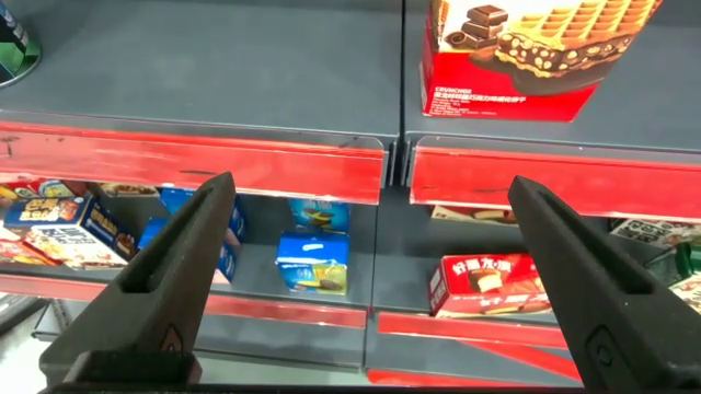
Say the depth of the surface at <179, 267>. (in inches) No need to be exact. Seen from the camera, the surface at <179, 267> lies at a depth of 3 inches.
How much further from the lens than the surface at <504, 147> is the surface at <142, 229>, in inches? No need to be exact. How much farther the surface at <142, 229> is than the surface at <504, 147> from the camera: 15 inches.
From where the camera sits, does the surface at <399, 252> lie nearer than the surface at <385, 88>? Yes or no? no
